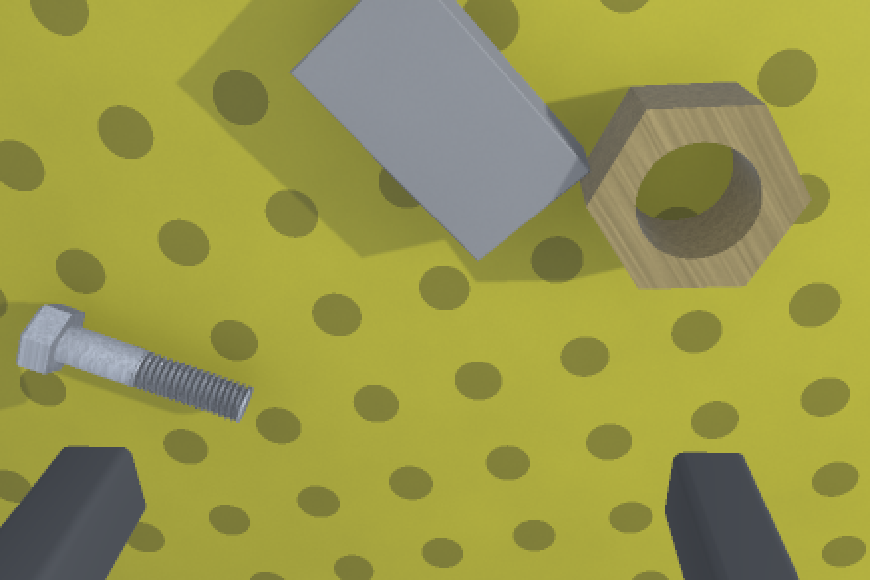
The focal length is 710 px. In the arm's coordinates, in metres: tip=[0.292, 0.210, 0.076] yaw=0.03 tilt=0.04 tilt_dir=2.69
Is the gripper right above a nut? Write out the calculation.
Nut: pixel (724, 225)
Going straight down, the gripper lands at: (452, 235)
Offset right in the image ≈ 0.060 m
Offset up in the image ≈ 0.008 m
Image right, in the arm's axes = (cos(yaw), sin(yaw)) = (cos(0.03), sin(0.03)) = (1.000, 0.030)
Image up, in the arm's axes = (-sin(yaw), cos(yaw)) = (-0.030, 1.000)
Move = offset right × image right + offset up × image up = 0.060 × (1.000, 0.030) + 0.008 × (-0.030, 1.000) = (0.060, 0.010) m
New position = tip + move = (0.292, 0.210) + (0.060, 0.010) = (0.352, 0.220) m
Distance to move = √(0.060² + 0.010²) = 0.061 m
Lined up (within 0.02 m)? 0.061 ≥ 0.02, so no
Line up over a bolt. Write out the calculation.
Bolt: pixel (122, 362)
Going straight down, the gripper lands at: (452, 235)
Offset right in the image ≈ -0.080 m
Offset up in the image ≈ -0.031 m
Image right, in the arm's axes = (cos(yaw), sin(yaw)) = (cos(0.03), sin(0.03)) = (1.000, 0.030)
Image up, in the arm's axes = (-sin(yaw), cos(yaw)) = (-0.030, 1.000)
Move = offset right × image right + offset up × image up = -0.080 × (1.000, 0.030) + (-0.031) × (-0.030, 1.000) = (-0.079, -0.033) m
New position = tip + move = (0.292, 0.210) + (-0.079, -0.033) = (0.213, 0.177) m
Distance to move = √((-0.079)² + (-0.033)²) = 0.086 m
Already lined up (within 0.02 m)? 0.086 ≥ 0.02, so no
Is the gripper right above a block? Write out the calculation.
Block: pixel (441, 110)
Going straight down, the gripper lands at: (452, 235)
Offset right in the image ≈ 0.000 m
Offset up in the image ≈ 0.034 m
Image right, in the arm's axes = (cos(yaw), sin(yaw)) = (cos(0.03), sin(0.03)) = (1.000, 0.030)
Image up, in the arm's axes = (-sin(yaw), cos(yaw)) = (-0.030, 1.000)
Move = offset right × image right + offset up × image up = 0.000 × (1.000, 0.030) + 0.034 × (-0.030, 1.000) = (-0.001, 0.034) m
New position = tip + move = (0.292, 0.210) + (-0.001, 0.034) = (0.291, 0.244) m
Distance to move = √((-0.001)² + 0.034²) = 0.034 m
Lined up (within 0.02 m)? 0.034 ≥ 0.02, so no
